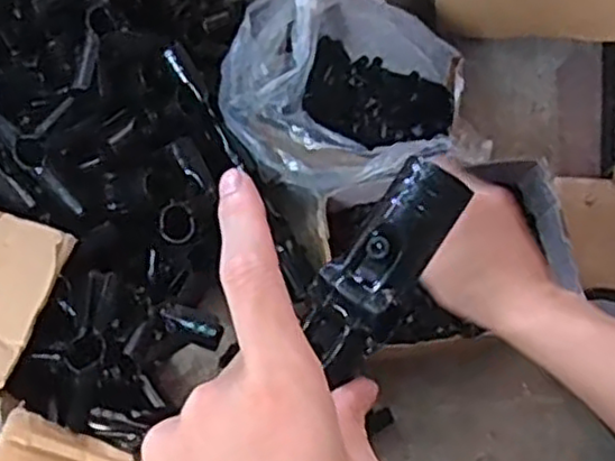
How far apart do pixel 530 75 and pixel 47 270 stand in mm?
531

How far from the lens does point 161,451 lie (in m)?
0.236

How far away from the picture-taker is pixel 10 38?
678 millimetres

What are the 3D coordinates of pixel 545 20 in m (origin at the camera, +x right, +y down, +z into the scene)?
(0.244, -0.214, 0.786)

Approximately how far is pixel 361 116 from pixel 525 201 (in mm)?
187

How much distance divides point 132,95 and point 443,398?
395 millimetres

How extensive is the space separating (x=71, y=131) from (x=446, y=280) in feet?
1.197

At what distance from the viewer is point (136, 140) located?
696mm

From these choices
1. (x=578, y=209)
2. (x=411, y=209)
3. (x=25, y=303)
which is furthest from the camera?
(x=578, y=209)

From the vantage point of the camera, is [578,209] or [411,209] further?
[578,209]

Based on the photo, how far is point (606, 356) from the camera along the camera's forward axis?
458 mm

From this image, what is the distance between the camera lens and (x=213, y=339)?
0.666 metres

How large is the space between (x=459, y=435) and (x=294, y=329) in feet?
1.618

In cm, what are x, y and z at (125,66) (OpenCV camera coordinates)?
(-16.2, -14.5, 68.1)

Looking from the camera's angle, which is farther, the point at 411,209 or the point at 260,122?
the point at 260,122

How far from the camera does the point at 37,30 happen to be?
2.203 feet

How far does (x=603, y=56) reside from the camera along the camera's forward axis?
81.1cm

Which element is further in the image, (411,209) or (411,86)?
(411,86)

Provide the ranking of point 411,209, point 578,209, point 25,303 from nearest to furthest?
point 411,209 → point 25,303 → point 578,209

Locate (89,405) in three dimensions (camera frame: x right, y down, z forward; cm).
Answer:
(-18.4, 14.8, 63.2)

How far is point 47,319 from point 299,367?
453mm

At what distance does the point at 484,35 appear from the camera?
2.673 feet

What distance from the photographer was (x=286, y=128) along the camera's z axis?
2.105 ft
